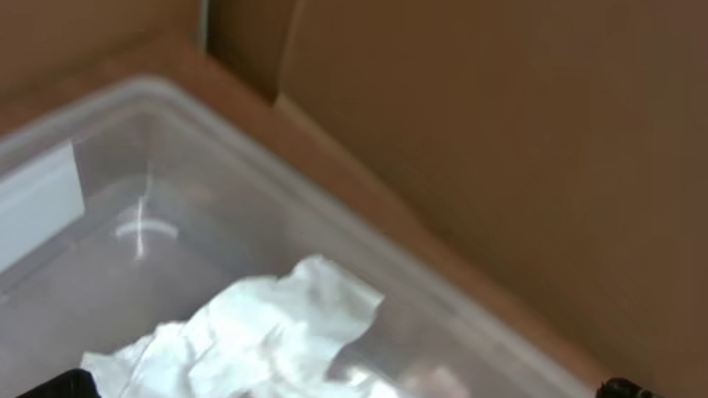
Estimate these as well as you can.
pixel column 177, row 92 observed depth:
29 centimetres
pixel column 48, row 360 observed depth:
28 centimetres
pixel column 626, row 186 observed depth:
32 centimetres
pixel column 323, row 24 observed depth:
41 centimetres
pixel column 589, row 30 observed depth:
29 centimetres
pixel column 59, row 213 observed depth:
29 centimetres
